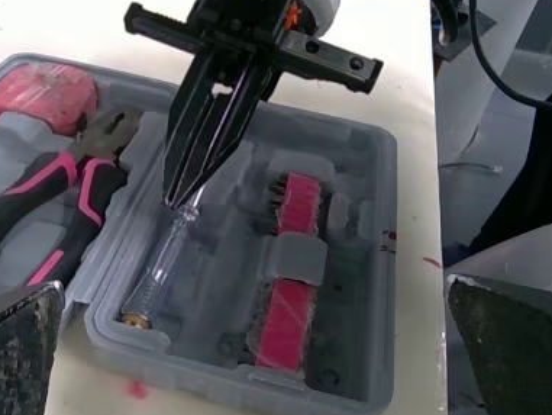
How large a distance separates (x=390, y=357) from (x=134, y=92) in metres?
0.212

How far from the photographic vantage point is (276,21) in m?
0.225

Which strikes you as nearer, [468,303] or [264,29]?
[468,303]

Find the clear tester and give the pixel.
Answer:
(157, 272)

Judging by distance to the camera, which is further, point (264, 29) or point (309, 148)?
point (309, 148)

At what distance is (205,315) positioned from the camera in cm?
23.1

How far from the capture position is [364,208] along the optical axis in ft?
0.985

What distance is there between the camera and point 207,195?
28.0cm

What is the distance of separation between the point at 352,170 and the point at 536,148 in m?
0.673

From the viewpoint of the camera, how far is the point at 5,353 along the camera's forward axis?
71 millimetres

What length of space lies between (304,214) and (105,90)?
0.148 metres

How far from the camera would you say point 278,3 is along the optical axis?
22.4 cm

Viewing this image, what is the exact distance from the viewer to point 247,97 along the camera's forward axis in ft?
0.773

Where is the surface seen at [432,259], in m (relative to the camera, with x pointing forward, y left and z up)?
(0.297, -0.078, -0.027)

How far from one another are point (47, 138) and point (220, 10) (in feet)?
0.401

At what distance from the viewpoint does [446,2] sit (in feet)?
0.764

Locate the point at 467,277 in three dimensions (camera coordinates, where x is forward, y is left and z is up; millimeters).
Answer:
(107, -34, -13)

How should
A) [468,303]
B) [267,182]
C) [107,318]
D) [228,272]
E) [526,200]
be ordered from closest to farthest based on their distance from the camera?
[468,303] < [107,318] < [228,272] < [267,182] < [526,200]
